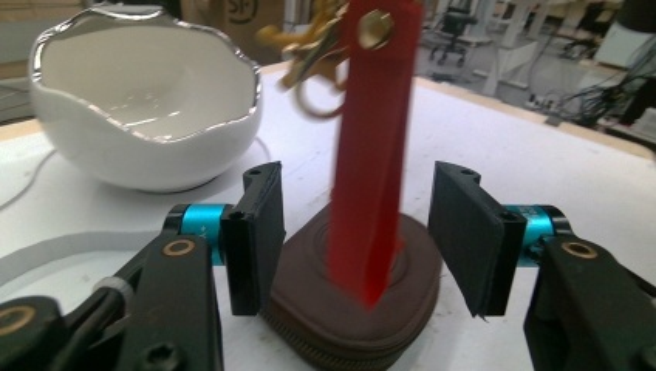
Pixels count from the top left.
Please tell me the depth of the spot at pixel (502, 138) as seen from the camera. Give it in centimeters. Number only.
42.1
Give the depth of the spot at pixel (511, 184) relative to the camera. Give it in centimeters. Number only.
32.8
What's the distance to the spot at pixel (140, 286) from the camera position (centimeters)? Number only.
6.1
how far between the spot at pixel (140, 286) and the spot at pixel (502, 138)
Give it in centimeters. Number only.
44.7
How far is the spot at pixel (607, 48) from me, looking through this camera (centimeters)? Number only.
250.4
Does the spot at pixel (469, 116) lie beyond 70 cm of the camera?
no
